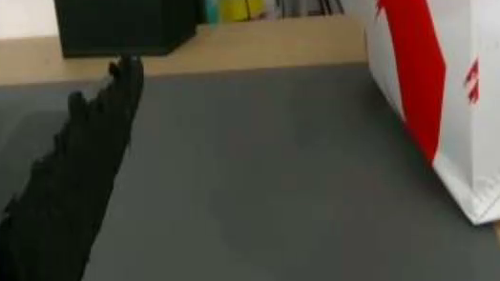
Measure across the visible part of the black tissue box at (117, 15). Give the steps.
Real size ≈ 22.5 cm
Edges: (57, 20), (193, 9)
Size in the image = √((193 − 57)² + (20 − 9)²) = 136 px
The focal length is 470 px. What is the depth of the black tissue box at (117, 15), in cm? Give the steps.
Distance from the camera = focal length × real size / size in the image = 470 × 22.5 / 136 = 77.8 cm
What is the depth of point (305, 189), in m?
0.40
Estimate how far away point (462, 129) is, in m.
0.32
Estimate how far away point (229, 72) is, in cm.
65.9
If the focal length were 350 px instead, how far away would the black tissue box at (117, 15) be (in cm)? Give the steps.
Distance from the camera = focal length × real size / size in the image = 350 × 22.5 / 136 = 57.9 cm
